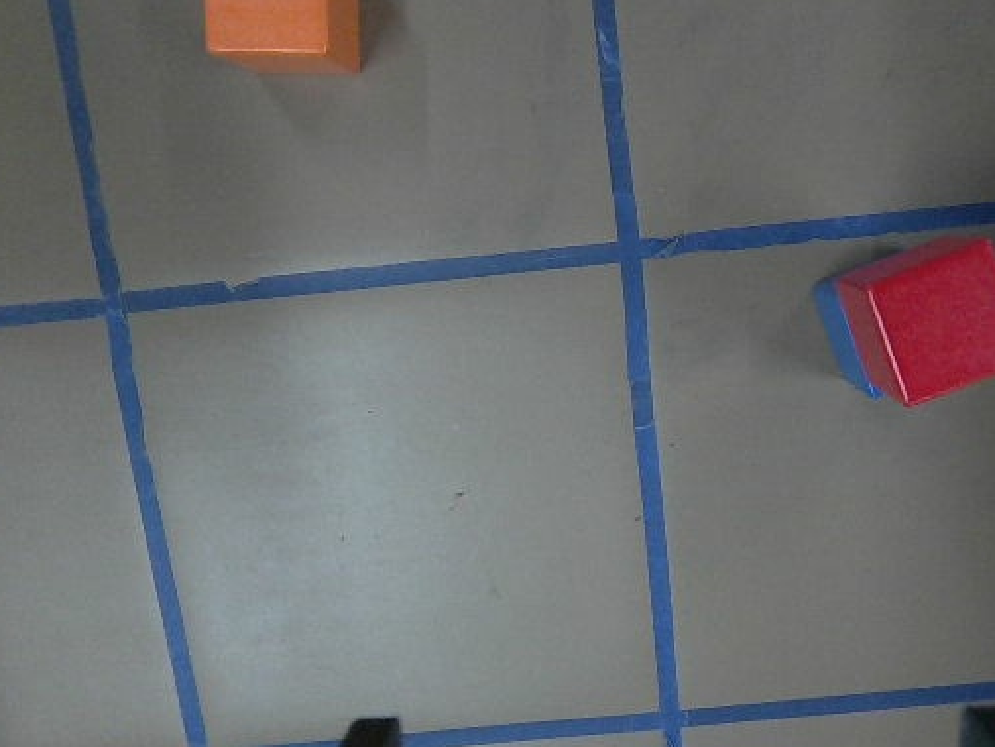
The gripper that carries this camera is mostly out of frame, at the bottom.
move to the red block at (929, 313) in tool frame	107 mm right, then 73 mm up, then 191 mm forward
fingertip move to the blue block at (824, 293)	83 mm right, then 82 mm up, then 258 mm forward
